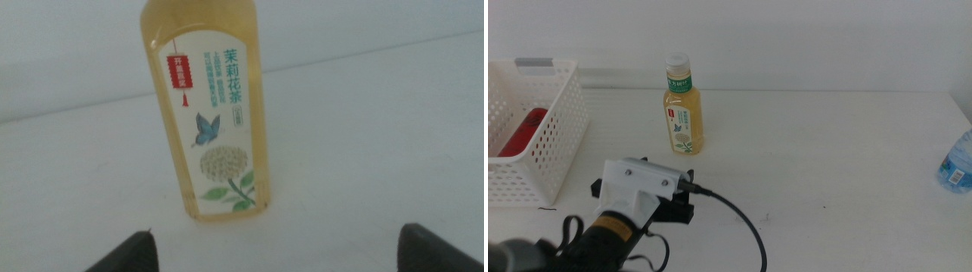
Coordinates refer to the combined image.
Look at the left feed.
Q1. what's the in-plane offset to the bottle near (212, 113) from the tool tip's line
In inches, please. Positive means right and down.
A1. [-1.2, -0.7]

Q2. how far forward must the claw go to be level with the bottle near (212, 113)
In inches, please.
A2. 4.3

